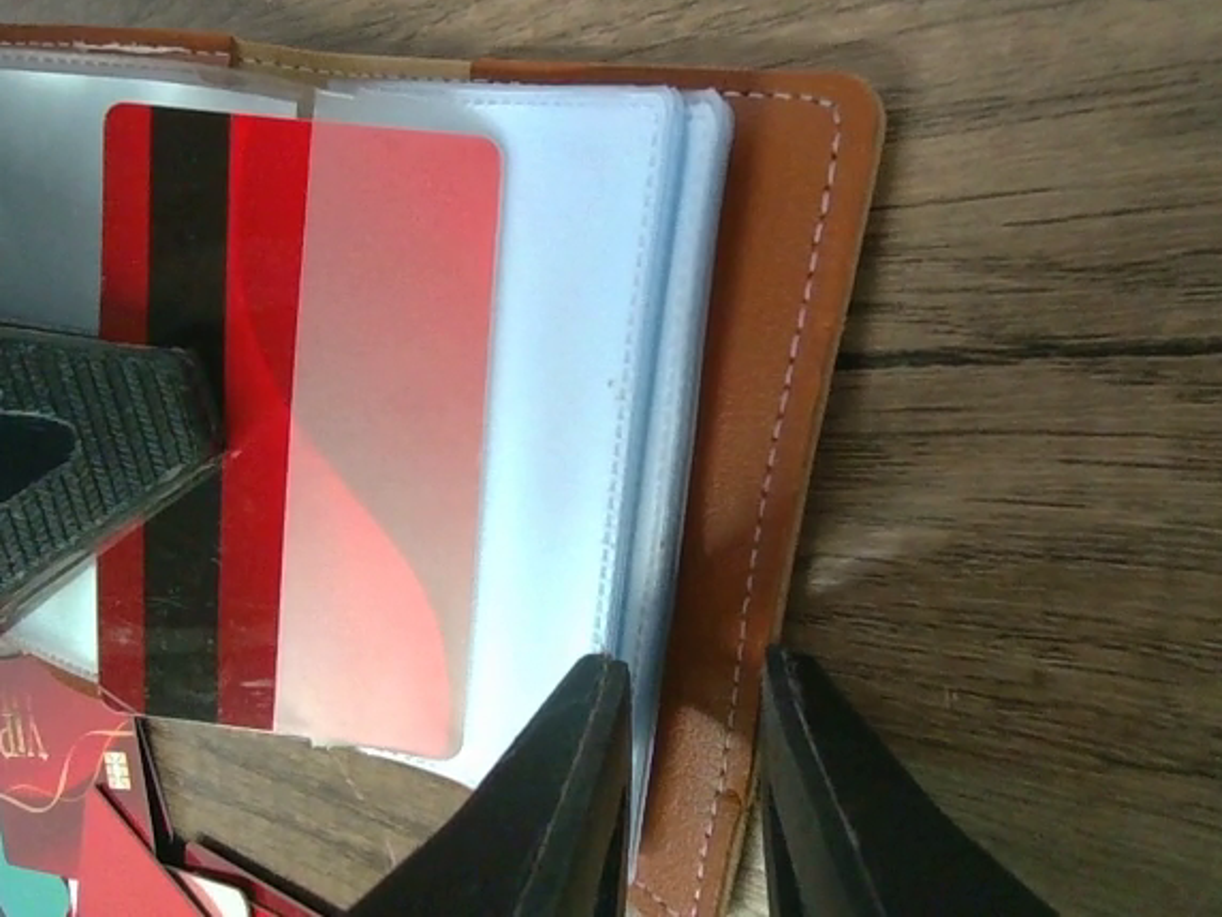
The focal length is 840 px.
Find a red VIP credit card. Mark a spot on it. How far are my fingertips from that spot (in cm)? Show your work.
Where the fingertips would meet: at (693, 705), depth ≈ 9.5 cm
Red VIP credit card: at (315, 255), depth ≈ 10.7 cm
Forward = object depth - fingertip depth = 10.7 - 9.5 = 1.2 cm
Right of the fingertips ≈ -4.8 cm
Down from the fingertips ≈ -5.4 cm
Total distance = √(forward² + right² + down²) = √(1.2² + (-4.8)² + (-5.4)²) = 7.3 cm
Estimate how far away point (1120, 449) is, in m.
0.077
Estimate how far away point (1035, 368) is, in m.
0.080
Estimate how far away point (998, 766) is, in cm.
8.6
